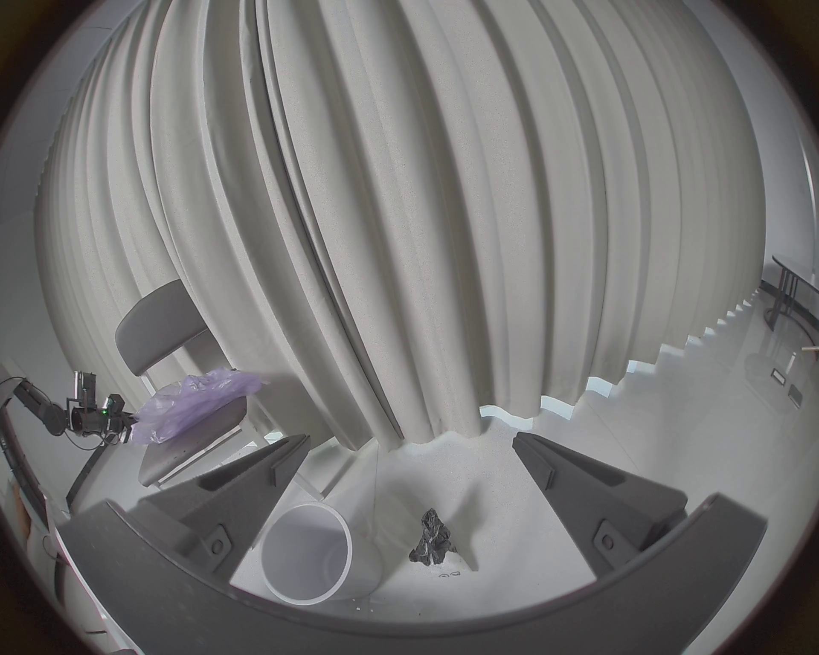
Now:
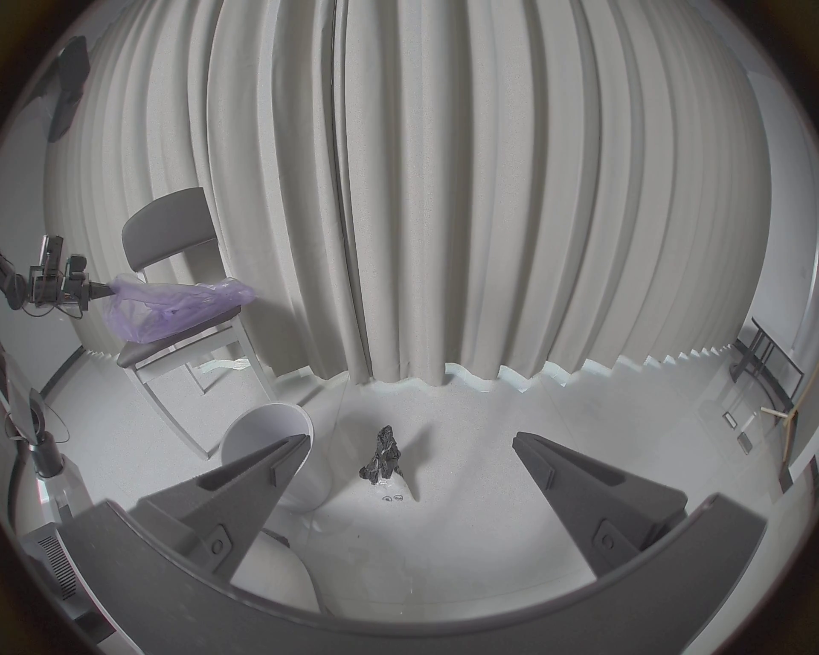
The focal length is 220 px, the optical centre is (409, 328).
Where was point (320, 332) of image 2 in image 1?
[337, 407]
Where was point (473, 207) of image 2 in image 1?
[473, 237]
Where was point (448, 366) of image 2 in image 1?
[483, 410]
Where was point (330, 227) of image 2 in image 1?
[317, 303]
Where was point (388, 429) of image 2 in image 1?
[431, 513]
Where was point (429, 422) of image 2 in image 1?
[475, 480]
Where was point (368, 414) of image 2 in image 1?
[408, 482]
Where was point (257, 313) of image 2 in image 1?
[268, 397]
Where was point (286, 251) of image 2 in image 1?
[280, 334]
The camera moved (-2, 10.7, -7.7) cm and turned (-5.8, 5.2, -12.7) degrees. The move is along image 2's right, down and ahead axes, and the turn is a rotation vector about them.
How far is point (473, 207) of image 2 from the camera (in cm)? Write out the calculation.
Match in image 1: (473, 237)
Lens distortion: too large to triangulate
Depth ≈ 55.2 cm
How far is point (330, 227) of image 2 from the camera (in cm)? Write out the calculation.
Match in image 1: (317, 303)
Lens distortion: too large to triangulate
Depth ≈ 50.2 cm
